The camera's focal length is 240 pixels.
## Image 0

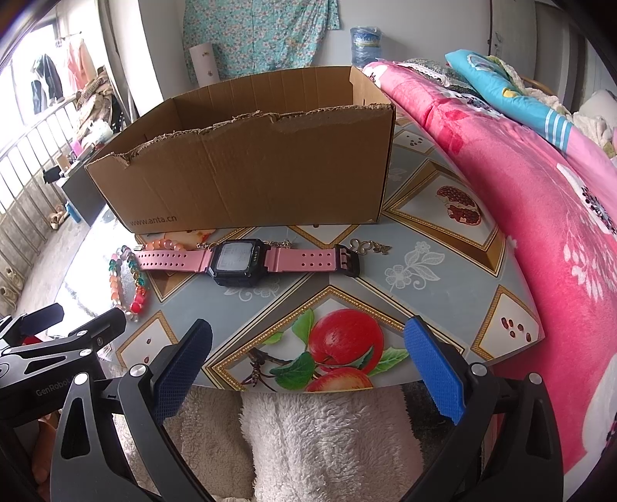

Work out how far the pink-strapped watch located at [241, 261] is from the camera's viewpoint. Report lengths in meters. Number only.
0.185
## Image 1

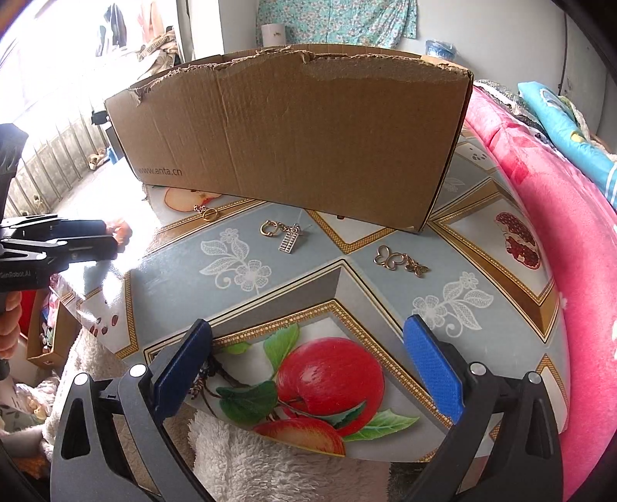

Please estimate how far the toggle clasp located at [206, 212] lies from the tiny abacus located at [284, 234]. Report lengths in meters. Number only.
0.071
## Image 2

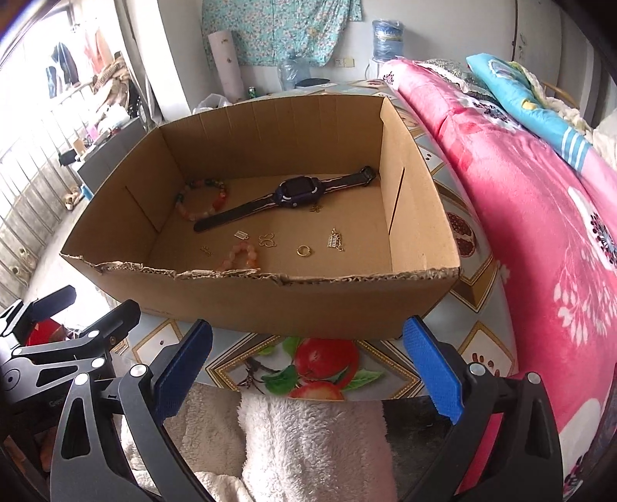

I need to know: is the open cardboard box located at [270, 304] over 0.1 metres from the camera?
Yes
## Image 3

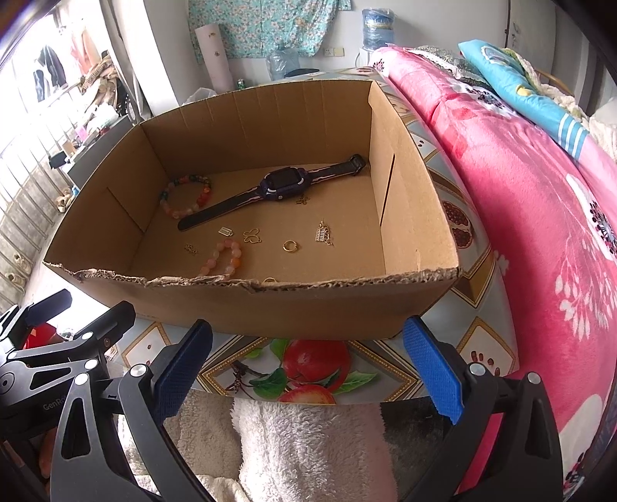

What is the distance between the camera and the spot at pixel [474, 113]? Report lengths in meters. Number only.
0.292
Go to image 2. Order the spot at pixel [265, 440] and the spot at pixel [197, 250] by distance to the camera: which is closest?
spot at pixel [265, 440]
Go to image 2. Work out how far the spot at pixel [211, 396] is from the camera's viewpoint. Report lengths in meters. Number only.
0.216
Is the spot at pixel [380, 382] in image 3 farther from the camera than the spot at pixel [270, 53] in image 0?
No
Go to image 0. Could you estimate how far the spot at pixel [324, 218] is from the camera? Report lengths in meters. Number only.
0.215
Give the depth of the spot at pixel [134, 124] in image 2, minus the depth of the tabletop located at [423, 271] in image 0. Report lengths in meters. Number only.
0.884
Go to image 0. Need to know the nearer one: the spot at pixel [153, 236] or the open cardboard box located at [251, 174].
open cardboard box located at [251, 174]
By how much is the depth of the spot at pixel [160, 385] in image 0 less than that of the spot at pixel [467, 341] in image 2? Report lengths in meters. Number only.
0.104
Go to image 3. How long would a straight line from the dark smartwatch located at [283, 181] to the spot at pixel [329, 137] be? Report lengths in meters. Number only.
0.077
